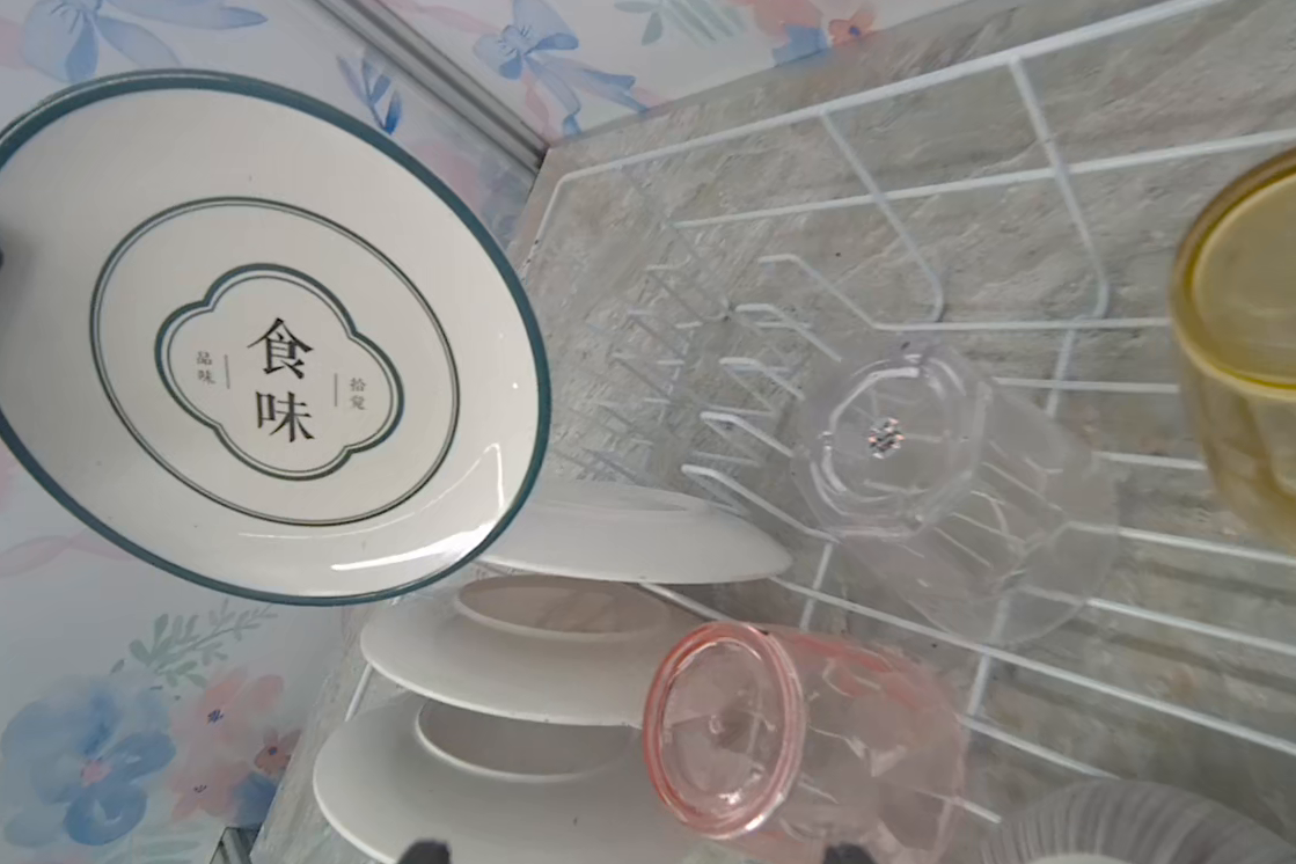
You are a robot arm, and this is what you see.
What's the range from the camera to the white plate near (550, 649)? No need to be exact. 31 cm.
